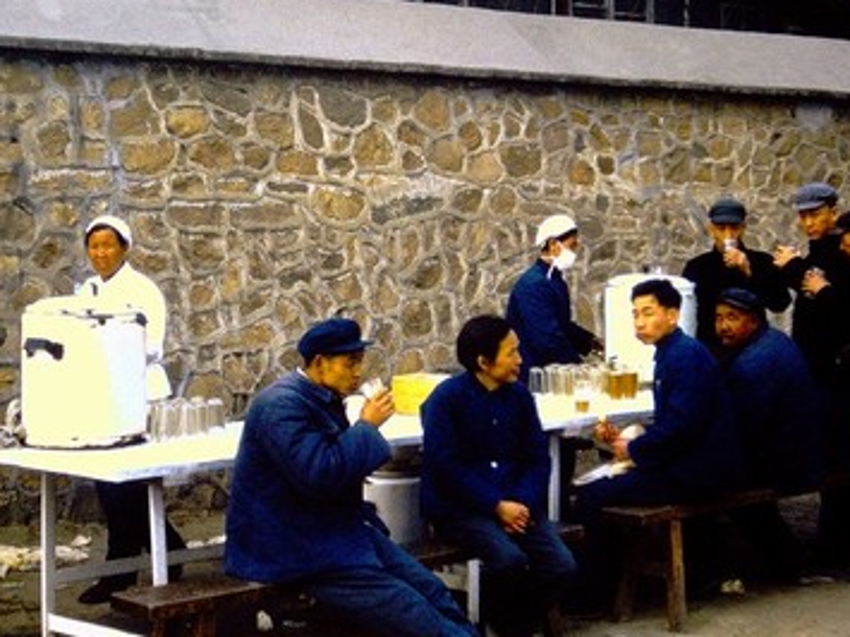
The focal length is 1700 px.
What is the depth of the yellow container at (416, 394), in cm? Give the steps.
Endpoints: (393, 376), (449, 376)
Actual size ≈ 24.6 cm
Size in pixels = 449 − 393 = 56 px
Depth = focal length × actual size / size in pixels = 1700 × 24.6 / 56 = 746.8 cm
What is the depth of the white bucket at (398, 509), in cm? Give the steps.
Endpoints: (398, 473), (399, 545)
Actual size ≈ 29.8 cm
Size in pixels = √((399 − 398)² + (545 − 473)²) = 72 px
Depth = focal length × actual size / size in pixels = 1700 × 29.8 / 72 = 703.6 cm
